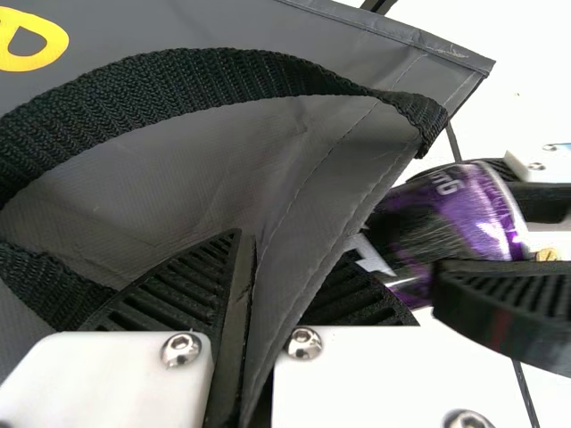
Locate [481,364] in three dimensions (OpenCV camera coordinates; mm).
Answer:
(250, 199, 440)

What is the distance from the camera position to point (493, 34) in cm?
50.3

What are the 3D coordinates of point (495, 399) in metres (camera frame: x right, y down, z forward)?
(0.266, 0.241, 0.436)

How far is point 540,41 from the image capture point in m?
0.542

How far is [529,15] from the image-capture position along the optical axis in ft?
1.566

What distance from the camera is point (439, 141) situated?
52.4 centimetres

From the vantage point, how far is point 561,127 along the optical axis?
668 millimetres

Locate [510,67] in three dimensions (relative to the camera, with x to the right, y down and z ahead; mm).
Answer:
(393, -246, 600)

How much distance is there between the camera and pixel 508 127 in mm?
617

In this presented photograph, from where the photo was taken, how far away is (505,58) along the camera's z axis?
57.0 centimetres

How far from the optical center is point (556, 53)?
580 millimetres

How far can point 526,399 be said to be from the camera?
459 millimetres
